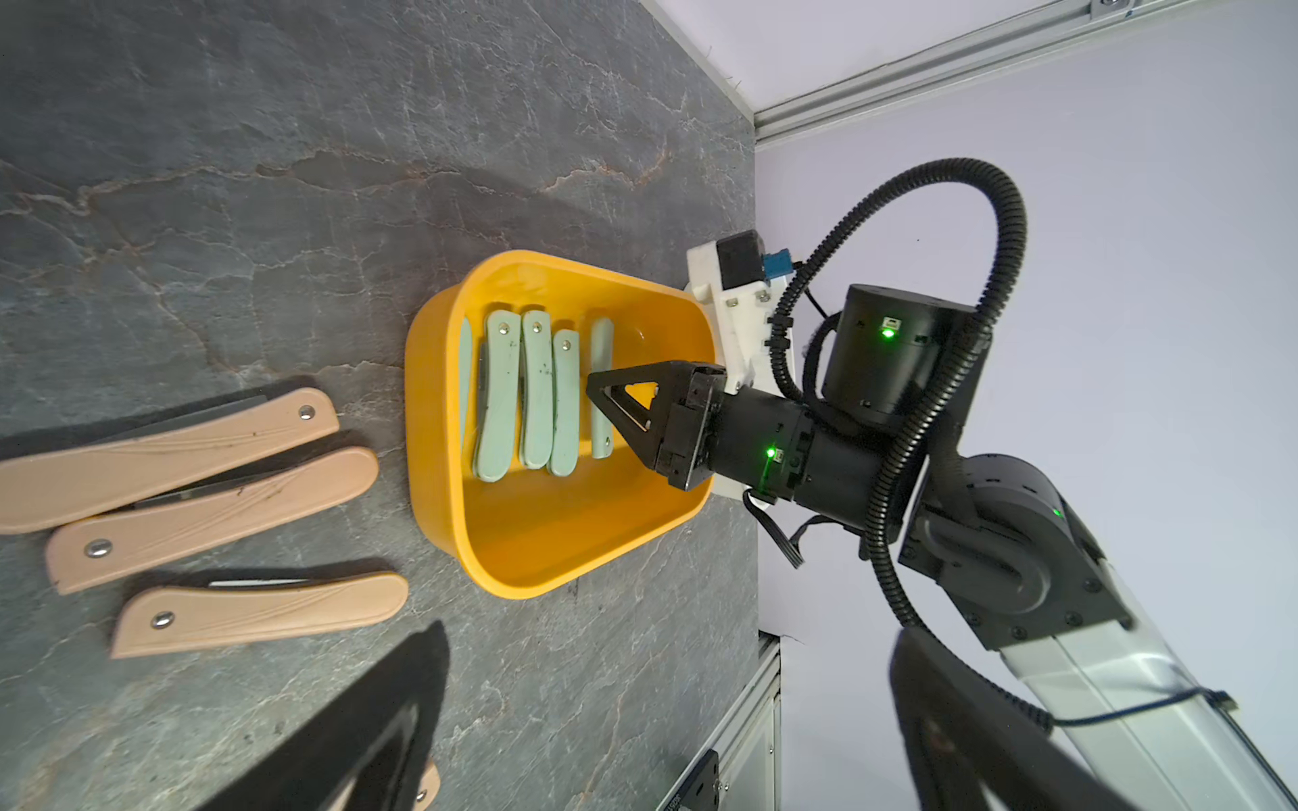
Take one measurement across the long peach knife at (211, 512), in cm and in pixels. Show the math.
Real span: about 2.2 cm
Endpoints: (203, 487), (221, 544)
Span in the image = sqrt((221 - 203)^2 + (544 - 487)^2) = 60 px
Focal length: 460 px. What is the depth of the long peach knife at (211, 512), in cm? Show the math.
Depth = focal length * real span / span in the image = 460 * 2.2 / 60 = 16.9 cm
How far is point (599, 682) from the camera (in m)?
0.371
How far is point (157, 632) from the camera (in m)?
0.164
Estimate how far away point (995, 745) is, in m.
0.066
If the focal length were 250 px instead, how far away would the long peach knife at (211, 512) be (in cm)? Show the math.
Depth = focal length * real span / span in the image = 250 * 2.2 / 60 = 9.2 cm
